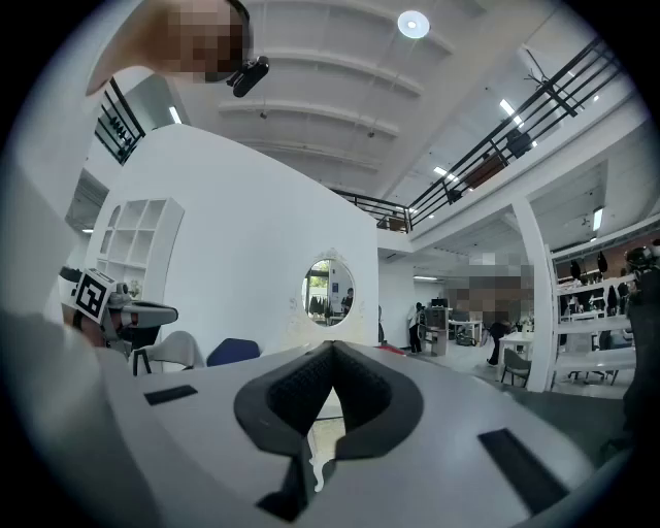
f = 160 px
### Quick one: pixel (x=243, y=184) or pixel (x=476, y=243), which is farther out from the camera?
pixel (x=476, y=243)

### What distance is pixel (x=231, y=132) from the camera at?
about 3.57 m

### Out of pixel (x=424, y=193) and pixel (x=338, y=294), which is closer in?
pixel (x=338, y=294)

